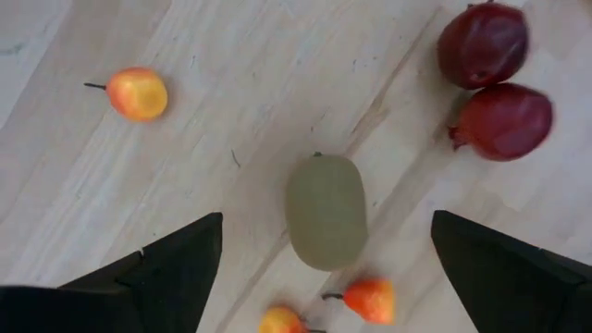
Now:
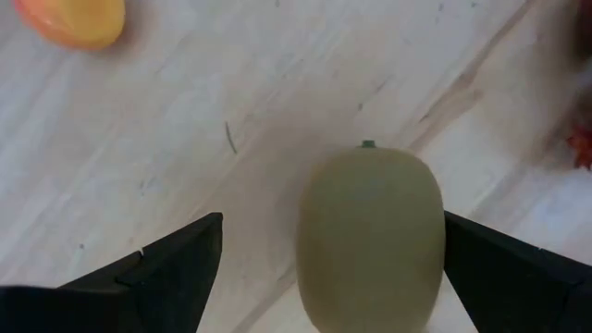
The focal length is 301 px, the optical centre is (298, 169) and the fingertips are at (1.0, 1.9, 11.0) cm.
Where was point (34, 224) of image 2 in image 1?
[125, 224]
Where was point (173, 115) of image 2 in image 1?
[198, 150]
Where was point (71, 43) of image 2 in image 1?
[141, 120]
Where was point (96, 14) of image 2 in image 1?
[154, 102]
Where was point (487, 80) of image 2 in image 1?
[391, 101]
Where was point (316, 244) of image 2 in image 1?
[295, 221]
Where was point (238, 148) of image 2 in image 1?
[241, 163]
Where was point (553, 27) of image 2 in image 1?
[428, 63]
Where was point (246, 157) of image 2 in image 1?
[247, 168]
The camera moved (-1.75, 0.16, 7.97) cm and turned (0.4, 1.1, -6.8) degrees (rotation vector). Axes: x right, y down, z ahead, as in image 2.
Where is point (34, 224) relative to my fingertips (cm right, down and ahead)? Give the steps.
Same point in image 1: (125, 224)
Lens distortion: small
Corrected for the turn = (125, 224) rotated by (-0.4, -1.1, 6.8) degrees = (112, 205)
Shift in x = 112 − 34 = 78 px
Pixels from centre = 112 − 298 = -186 px
Depth = (focal length × move right − pixels from centre × move ahead) ÷ shift = (301 × (-1.75) − (-186) × 7.97) ÷ 78 = (-526.75 − (-1482.42)) ÷ 78 = 955.67 ÷ 78 = 12.3 cm
Right of the camera ≈ -11.0 cm
Down from the camera ≈ 2.3 cm
From the fingertips = (right, down, depth) − fingertips = (-11.0, 2.3, 12.3) − (1.0, 1.9, 11.0) = (-12.0, 0.4, 1.3) cm
If I closed now, would that point be between the fingertips? no
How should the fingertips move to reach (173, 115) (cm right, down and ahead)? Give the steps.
Same point in image 1: (198, 150)
Lens distortion: small
Corrected for the turn = (198, 150) rotated by (-0.4, -1.1, 6.8) degrees = (194, 140)
Shift in y = 140 − 115 = 25 px
Pixels from centre = 140 − 169 = -29 px
Depth = (focal length × move down − pixels from centre × move ahead) ÷ shift = (301 × 0.16 − (-29) × 7.97) ÷ 25 = (48.16 − (-231.13)) ÷ 25 = 279.29 ÷ 25 = 11.2 cm
Right of the camera = (x − centre x) × depth ÷ focal length = (173 − 298) × 11.2 ÷ 301 = -4.7 cm
Down from the camera = (y − centre y) × depth ÷ focal length = (115 − 169) × 11.2 ÷ 301 = -2.0 cm
From the fingertips = (right, down, depth) − fingertips = (-4.7, -2.0, 11.2) − (1.0, 1.9, 11.0) = (-5.7, -3.9, 0.2) cm
If I closed now, would that point be between the fingertips? no
